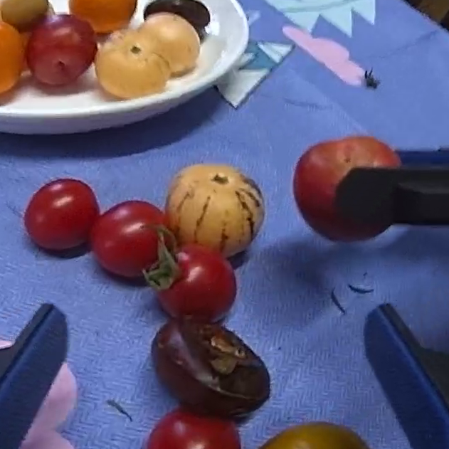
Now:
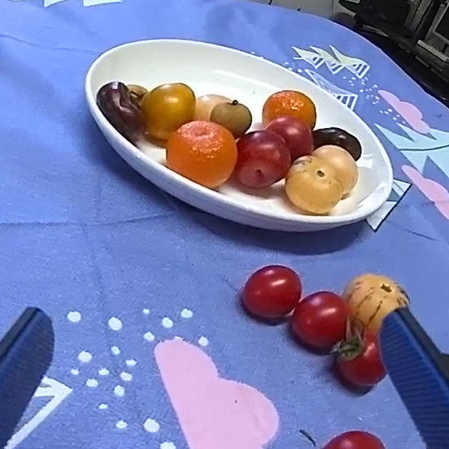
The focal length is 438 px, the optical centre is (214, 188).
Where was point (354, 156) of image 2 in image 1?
[196, 22]
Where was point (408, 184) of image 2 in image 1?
[289, 47]
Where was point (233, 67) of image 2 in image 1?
out of view
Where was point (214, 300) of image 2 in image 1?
out of view
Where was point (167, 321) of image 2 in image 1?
out of view
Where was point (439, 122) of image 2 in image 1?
out of view
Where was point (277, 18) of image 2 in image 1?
out of view
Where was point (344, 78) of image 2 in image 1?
out of view
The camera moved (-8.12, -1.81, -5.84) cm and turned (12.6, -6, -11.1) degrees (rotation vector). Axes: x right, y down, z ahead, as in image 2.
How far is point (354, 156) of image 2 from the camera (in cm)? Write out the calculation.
In image 1: (196, 22)
Lens distortion: too large to triangulate
Estimated depth ≈ 35.4 cm
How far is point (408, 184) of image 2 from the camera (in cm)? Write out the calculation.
In image 1: (289, 47)
Lens distortion: too large to triangulate
Estimated depth ≈ 40.6 cm
